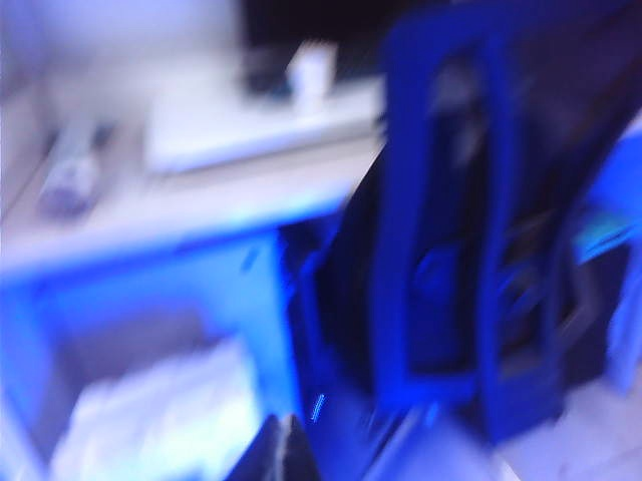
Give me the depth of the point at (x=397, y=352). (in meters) 0.687
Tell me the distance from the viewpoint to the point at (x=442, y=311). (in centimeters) 69.9
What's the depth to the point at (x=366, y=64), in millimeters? 1097
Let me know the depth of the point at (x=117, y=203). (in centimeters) 72.6
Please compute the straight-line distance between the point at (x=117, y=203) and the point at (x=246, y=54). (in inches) 20.8
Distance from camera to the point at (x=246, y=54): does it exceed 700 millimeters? yes
